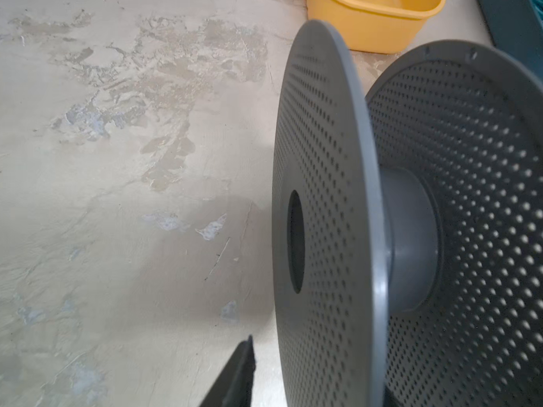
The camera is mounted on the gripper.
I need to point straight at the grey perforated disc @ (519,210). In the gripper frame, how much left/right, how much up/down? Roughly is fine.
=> 77mm to the right / 47mm up
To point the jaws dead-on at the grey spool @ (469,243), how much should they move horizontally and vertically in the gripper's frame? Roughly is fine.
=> 69mm to the right / 29mm up
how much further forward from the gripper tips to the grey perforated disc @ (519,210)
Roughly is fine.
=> 18mm
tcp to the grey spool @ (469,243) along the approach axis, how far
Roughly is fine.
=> 26mm
